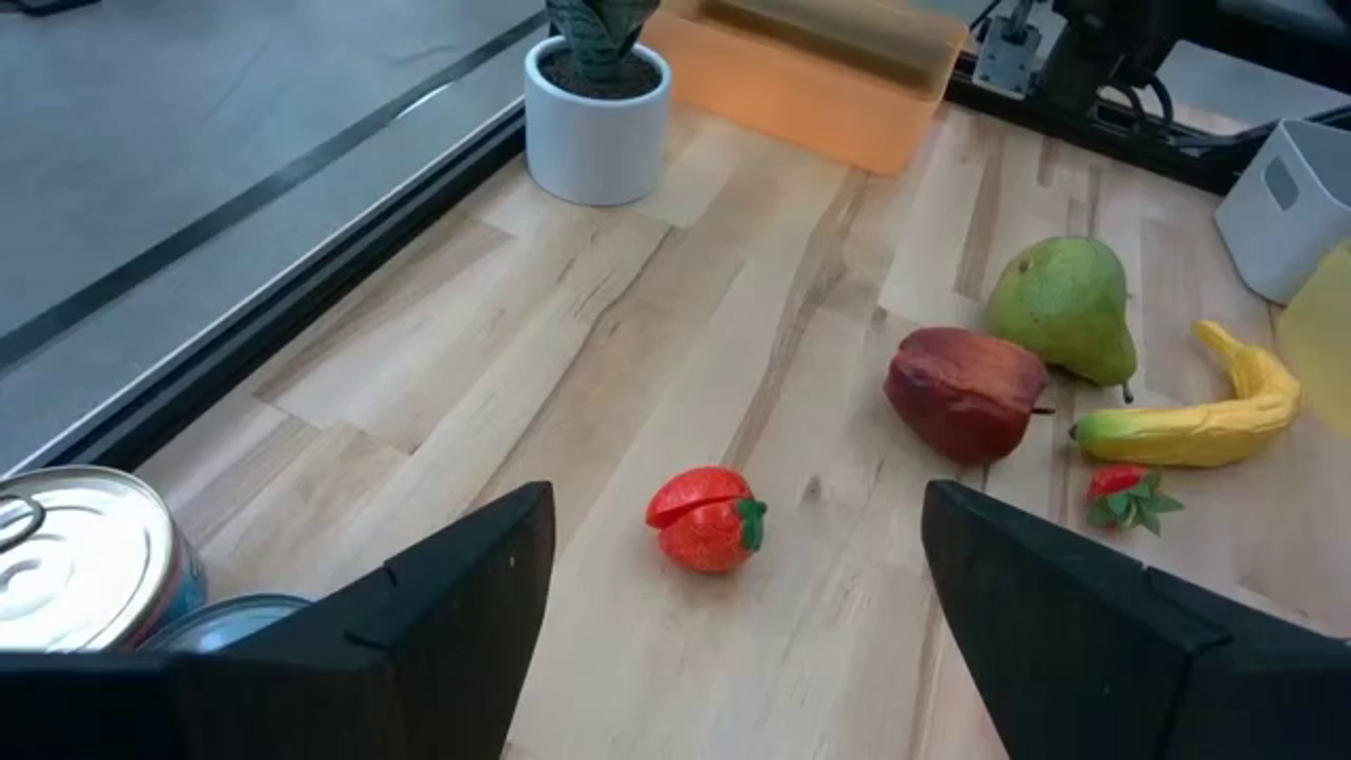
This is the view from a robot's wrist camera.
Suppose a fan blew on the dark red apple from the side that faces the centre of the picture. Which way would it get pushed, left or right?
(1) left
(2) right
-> (2) right
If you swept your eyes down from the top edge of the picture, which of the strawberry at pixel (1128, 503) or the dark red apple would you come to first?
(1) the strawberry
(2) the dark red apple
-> (2) the dark red apple
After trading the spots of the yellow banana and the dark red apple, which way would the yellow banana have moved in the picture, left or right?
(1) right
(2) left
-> (2) left
